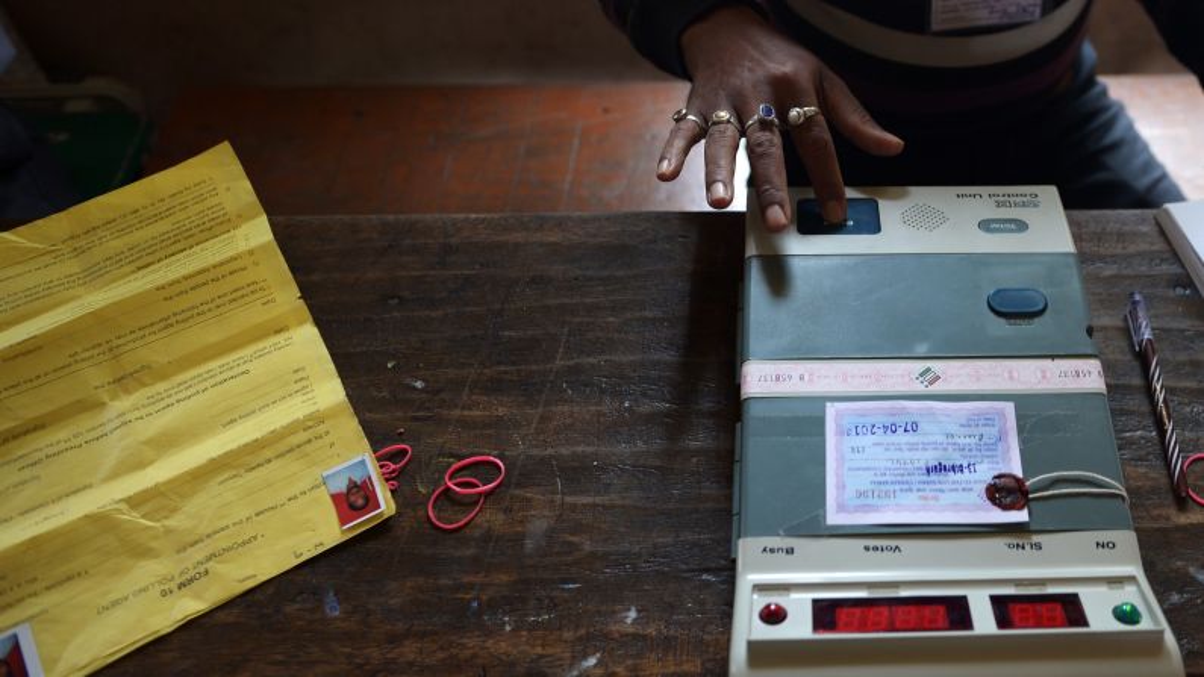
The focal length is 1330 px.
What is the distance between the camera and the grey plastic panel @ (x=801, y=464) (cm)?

77.6 centimeters

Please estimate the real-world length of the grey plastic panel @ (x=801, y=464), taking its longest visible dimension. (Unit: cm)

21.9 centimeters

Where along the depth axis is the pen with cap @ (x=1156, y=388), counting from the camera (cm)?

82.2 centimeters

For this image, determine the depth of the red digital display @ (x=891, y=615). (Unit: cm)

72.6 centimeters

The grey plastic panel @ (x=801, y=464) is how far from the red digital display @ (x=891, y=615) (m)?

0.101 meters

